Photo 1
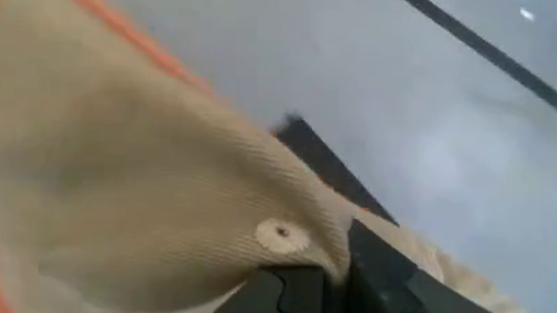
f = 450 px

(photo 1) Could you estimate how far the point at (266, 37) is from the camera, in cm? 149 cm.
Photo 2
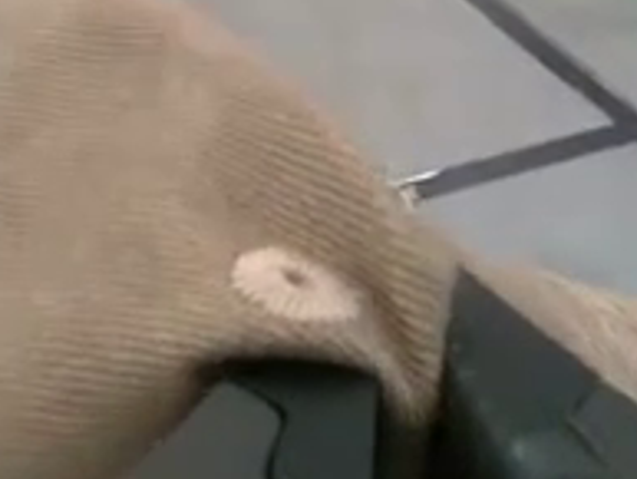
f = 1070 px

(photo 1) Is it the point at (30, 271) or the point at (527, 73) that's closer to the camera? The point at (30, 271).
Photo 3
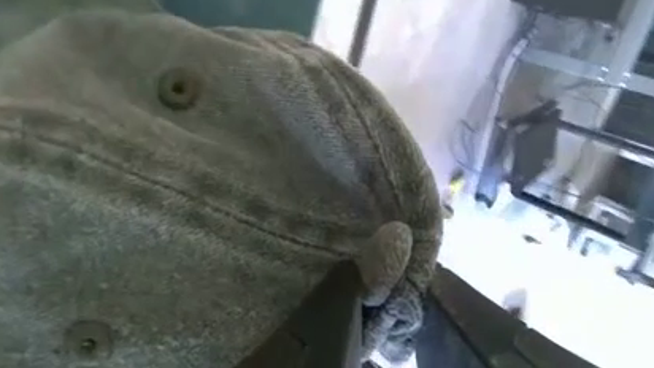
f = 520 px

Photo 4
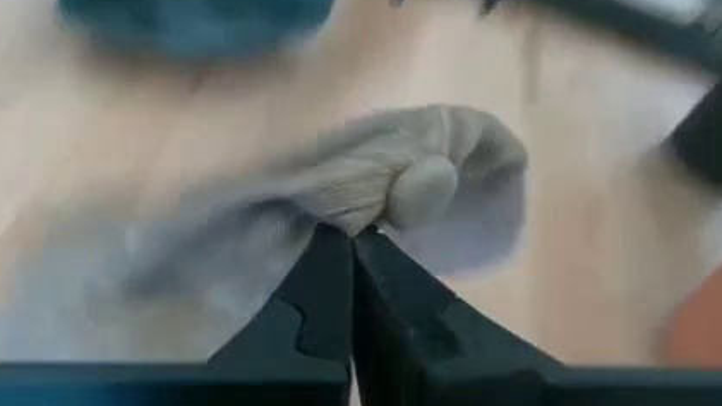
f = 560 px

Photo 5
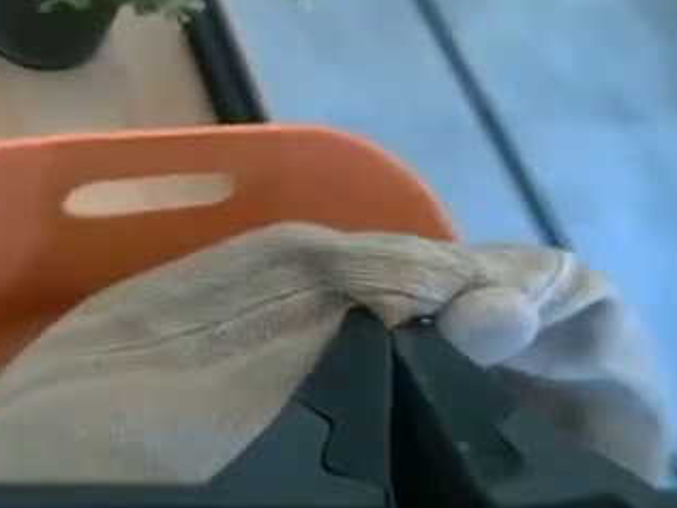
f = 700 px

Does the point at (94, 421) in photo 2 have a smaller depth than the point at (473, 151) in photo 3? Yes.
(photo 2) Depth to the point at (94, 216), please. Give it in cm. 10 cm.
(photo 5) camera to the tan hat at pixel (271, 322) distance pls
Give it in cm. 11 cm.
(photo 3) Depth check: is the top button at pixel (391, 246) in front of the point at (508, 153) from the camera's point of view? Yes.
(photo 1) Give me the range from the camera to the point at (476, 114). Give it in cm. 150 cm.
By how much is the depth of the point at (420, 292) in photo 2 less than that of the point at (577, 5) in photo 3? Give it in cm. 231 cm.
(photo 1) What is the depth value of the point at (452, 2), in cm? 171 cm.
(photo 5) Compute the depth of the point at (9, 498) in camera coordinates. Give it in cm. 3 cm.
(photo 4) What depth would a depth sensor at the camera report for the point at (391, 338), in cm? 7 cm.
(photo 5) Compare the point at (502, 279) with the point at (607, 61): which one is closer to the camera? The point at (502, 279).
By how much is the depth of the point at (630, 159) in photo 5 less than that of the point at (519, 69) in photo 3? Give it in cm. 71 cm.
